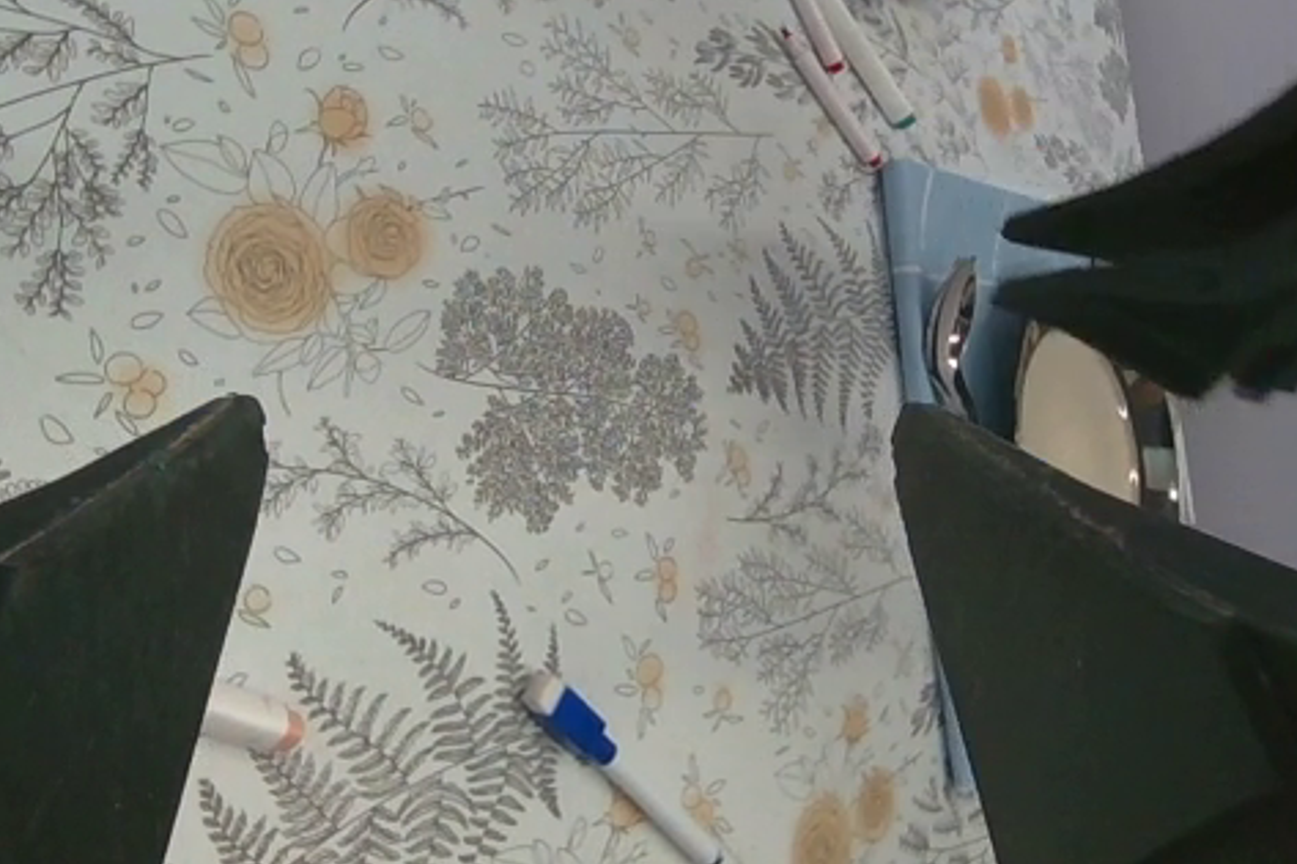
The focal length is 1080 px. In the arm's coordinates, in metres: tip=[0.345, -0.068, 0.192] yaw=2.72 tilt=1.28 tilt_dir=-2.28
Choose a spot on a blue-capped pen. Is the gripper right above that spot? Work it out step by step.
Blue-capped pen: at (610, 761)
Spot straight below the gripper: (109, 500)
Offset right in the picture ≈ 0.169 m
Offset up in the picture ≈ -0.074 m
Picture right, in the arm's axes = (cos(yaw), sin(yaw)) = (cos(2.72), sin(2.72)) = (-0.912, 0.409)
Picture up, in the arm's axes = (-sin(yaw), cos(yaw)) = (-0.409, -0.912)
Move = offset right × picture right + offset up × picture up = 0.169 × (-0.912, 0.409) + (-0.074) × (-0.409, -0.912) = (-0.124, 0.137) m
Goal = tip + move = (0.345, -0.068) + (-0.124, 0.137) = (0.221, 0.069) m
Length of the move = √((-0.124)² + 0.137²) = 0.185 m
Lined up (within 0.02 m)? 0.185 ≥ 0.02, so no
